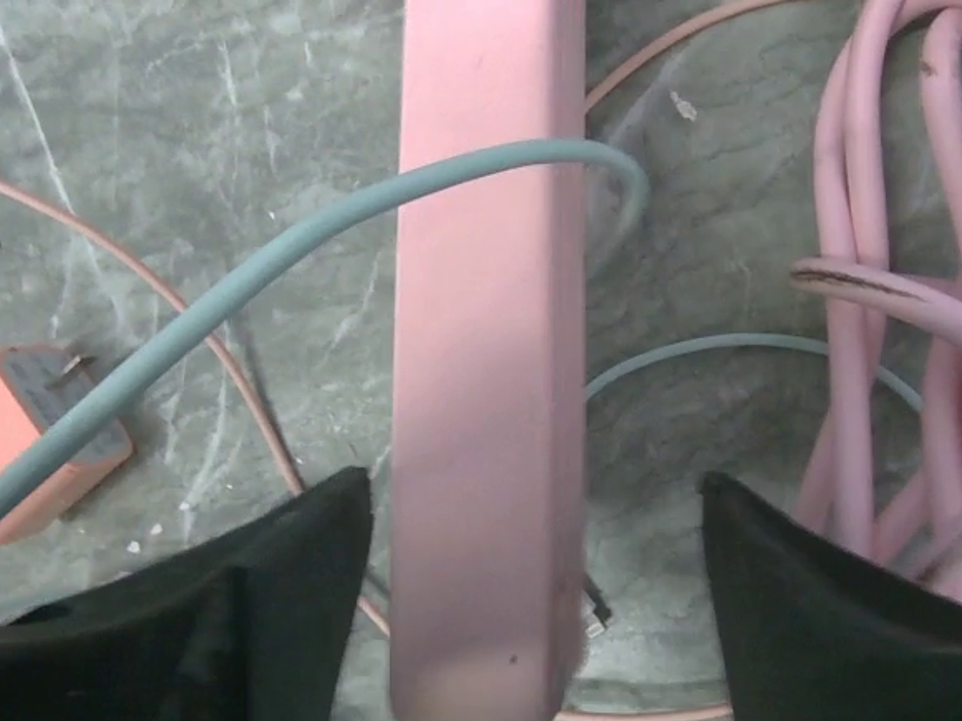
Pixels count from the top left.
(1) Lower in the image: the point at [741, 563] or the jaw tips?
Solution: The point at [741, 563].
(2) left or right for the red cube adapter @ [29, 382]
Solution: Left.
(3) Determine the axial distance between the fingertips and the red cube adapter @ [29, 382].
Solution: 5 centimeters.
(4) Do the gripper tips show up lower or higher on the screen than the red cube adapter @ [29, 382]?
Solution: Lower.
